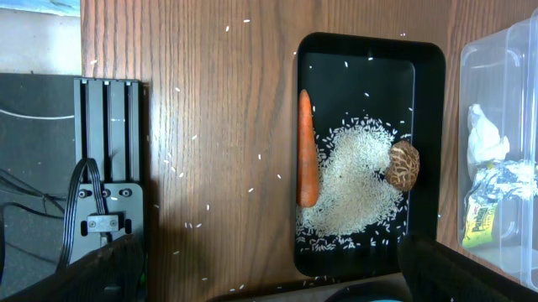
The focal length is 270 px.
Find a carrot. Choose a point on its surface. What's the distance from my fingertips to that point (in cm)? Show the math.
Where the fingertips would meet: at (268, 248), depth ≈ 9.5 cm
Carrot: at (308, 174), depth ≈ 31.1 cm
Forward = object depth - fingertip depth = 31.1 - 9.5 = 21.6 cm
Right of the fingertips ≈ 4.4 cm
Down from the fingertips ≈ -0.7 cm
Straight-line distance = √(forward² + right² + down²) = √(21.6² + 4.4² + (-0.7)²) = 22.1 cm
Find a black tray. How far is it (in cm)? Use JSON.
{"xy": [400, 76], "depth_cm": 35.3}
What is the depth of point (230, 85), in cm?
31.1
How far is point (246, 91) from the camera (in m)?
0.32
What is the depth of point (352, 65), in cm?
33.7
